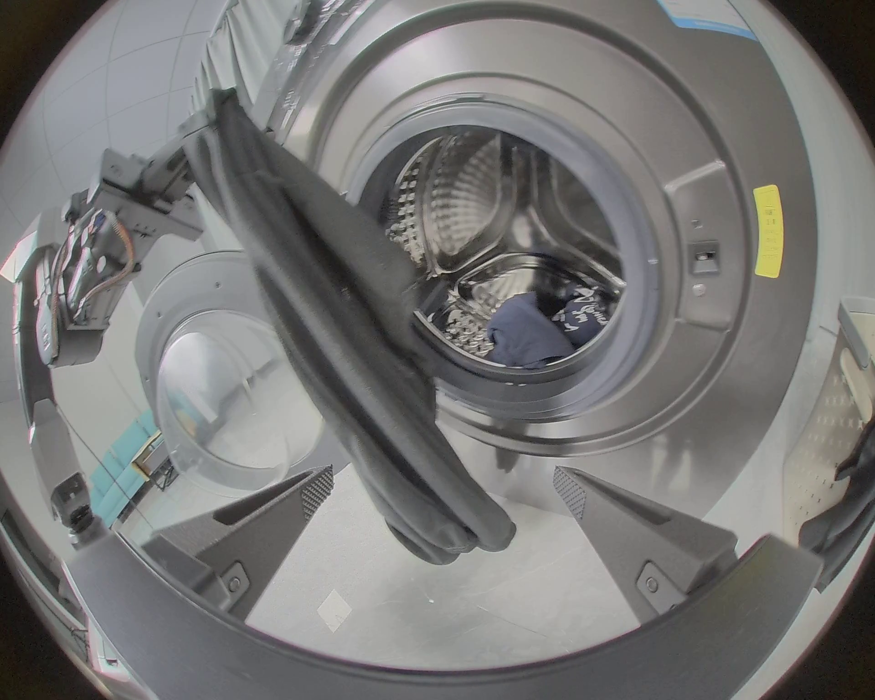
object width the cloth at (527, 341) (m) ... 0.110
the cloth at (527, 341) z distance from camera (m) ... 0.310
the garment at (584, 314) z distance from camera (m) ... 0.398
the garment at (584, 314) to the cloth at (527, 341) straight line (m) ... 0.185
